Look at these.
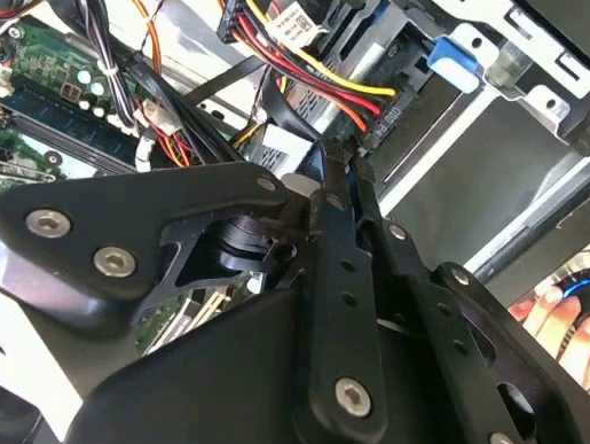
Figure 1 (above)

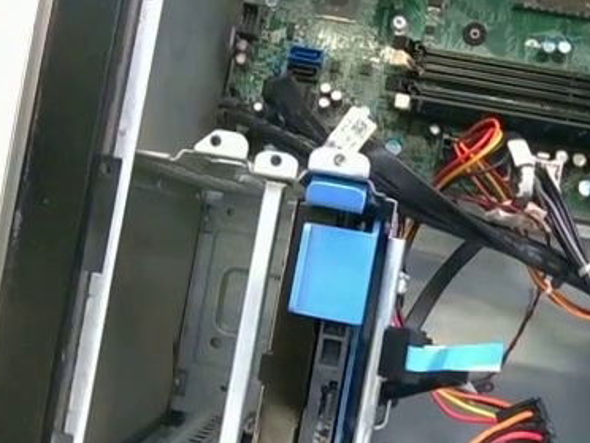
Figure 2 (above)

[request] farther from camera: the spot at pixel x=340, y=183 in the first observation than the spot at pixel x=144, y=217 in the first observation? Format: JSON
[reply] {"result": true}
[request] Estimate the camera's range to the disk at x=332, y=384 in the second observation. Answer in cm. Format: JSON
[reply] {"result_cm": 18.2}
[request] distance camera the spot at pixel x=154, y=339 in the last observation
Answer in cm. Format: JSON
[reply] {"result_cm": 29.2}
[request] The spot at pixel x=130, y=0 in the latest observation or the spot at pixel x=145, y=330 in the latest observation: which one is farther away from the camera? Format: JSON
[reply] {"result": "spot at pixel x=145, y=330 in the latest observation"}
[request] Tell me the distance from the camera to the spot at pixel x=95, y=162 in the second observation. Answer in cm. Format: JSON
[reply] {"result_cm": 17.4}
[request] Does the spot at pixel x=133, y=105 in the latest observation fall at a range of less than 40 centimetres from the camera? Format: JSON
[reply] {"result": true}
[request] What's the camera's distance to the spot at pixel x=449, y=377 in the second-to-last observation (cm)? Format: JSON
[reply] {"result_cm": 7.5}
